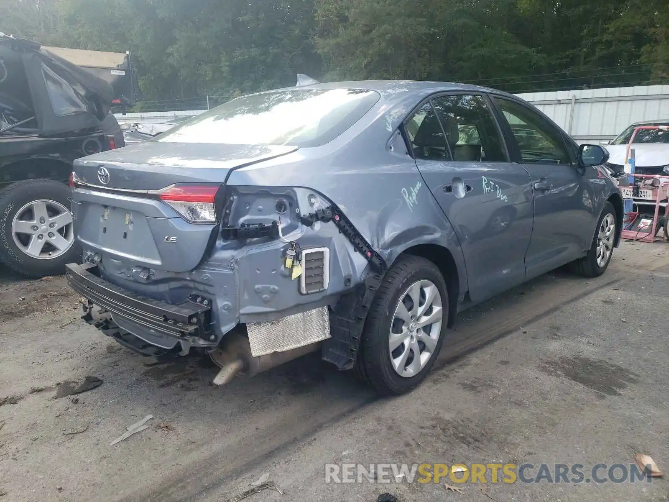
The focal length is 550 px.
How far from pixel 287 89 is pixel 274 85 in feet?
71.0

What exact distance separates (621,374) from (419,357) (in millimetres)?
1387

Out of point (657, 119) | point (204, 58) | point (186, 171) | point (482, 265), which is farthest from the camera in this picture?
point (204, 58)

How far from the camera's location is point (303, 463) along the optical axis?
8.66 ft

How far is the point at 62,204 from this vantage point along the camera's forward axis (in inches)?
223

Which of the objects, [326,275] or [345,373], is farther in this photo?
[345,373]

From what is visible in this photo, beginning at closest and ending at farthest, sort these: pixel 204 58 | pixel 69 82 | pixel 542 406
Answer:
pixel 542 406, pixel 69 82, pixel 204 58

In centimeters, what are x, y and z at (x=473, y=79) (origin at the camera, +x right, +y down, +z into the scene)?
(544, -671, 2136)

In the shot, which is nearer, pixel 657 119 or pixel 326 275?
pixel 326 275

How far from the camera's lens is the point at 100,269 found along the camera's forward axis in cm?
324

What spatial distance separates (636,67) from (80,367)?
21291 millimetres

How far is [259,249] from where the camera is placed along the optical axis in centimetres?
251

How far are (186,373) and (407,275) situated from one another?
159cm

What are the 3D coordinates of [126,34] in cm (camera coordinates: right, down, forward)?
(-1154, -1198, 3031)

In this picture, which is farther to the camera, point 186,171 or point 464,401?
point 464,401

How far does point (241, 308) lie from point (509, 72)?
2166 centimetres

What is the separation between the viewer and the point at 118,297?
9.48 feet

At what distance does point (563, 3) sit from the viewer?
24.0m

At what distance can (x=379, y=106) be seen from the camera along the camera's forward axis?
3213 mm

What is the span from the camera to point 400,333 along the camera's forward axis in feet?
10.4

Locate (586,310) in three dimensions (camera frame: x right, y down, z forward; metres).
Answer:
(2.19, 0.51, 4.74)

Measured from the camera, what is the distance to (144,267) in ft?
9.27

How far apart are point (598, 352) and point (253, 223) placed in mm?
2771
